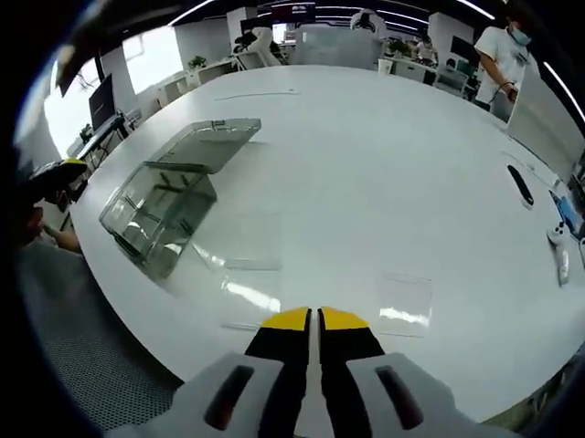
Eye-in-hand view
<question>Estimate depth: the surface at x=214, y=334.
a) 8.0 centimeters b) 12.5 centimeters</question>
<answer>b</answer>
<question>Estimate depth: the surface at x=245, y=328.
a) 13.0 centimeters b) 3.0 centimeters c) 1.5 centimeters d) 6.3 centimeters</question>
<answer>a</answer>
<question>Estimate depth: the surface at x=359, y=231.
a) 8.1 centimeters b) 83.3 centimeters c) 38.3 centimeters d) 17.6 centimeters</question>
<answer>d</answer>
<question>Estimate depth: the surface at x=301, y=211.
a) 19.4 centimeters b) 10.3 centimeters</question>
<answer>a</answer>
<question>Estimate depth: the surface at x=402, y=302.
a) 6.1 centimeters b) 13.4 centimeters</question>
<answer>b</answer>
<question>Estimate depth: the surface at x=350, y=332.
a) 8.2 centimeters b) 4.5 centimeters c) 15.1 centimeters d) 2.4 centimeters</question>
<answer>a</answer>
